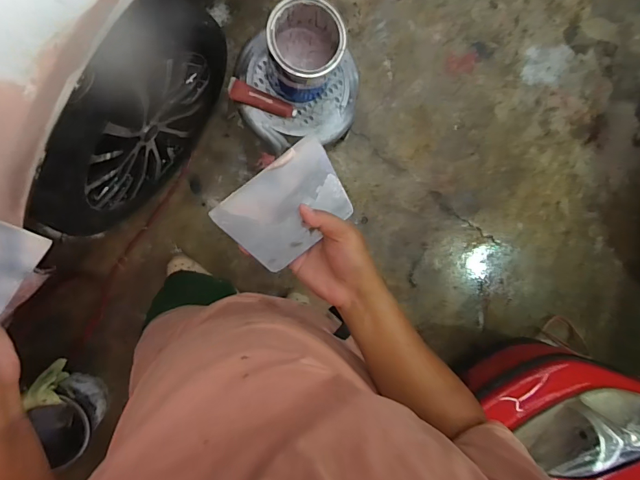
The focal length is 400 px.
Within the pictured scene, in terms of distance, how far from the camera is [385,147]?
1.497 m

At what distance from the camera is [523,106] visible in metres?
1.506

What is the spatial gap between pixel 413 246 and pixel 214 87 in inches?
35.15

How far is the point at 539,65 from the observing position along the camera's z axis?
5.056 ft

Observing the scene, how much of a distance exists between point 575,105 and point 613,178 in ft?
1.195

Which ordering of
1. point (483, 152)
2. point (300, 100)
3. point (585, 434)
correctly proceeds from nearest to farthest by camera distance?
1. point (300, 100)
2. point (585, 434)
3. point (483, 152)

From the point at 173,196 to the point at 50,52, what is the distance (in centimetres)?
93.1

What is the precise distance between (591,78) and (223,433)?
190.3 cm

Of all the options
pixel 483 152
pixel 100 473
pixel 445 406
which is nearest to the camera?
pixel 100 473

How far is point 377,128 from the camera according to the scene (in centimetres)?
147.5

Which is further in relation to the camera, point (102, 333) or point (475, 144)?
point (475, 144)

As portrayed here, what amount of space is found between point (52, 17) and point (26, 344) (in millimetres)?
1114

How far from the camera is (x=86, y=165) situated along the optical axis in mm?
885

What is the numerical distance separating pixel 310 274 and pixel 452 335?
1.100m

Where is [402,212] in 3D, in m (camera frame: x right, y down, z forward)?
(0.307, -0.102, 1.506)

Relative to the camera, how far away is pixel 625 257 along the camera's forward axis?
6.330ft

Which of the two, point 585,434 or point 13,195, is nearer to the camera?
point 13,195

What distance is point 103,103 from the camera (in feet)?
2.640

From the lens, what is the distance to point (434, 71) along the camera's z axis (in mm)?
1554

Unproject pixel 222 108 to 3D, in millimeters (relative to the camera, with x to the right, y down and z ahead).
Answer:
(-339, -456, 1405)

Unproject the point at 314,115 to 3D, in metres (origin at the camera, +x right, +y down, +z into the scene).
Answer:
(-0.014, -0.323, 1.054)

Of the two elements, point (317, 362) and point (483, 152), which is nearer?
point (317, 362)

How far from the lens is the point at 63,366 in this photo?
1403 millimetres
